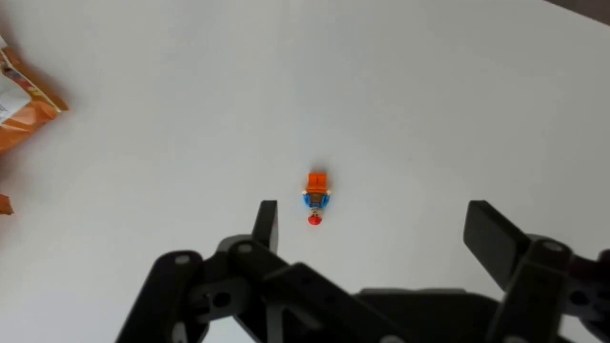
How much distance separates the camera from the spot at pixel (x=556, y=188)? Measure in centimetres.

30.8

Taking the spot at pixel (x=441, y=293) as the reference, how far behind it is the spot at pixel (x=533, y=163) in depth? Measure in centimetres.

21.3

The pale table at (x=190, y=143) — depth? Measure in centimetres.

31.0

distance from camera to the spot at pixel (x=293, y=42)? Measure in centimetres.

31.2

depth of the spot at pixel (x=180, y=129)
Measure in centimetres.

31.0

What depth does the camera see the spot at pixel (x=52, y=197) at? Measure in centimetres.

30.9

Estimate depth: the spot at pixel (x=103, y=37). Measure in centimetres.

31.3

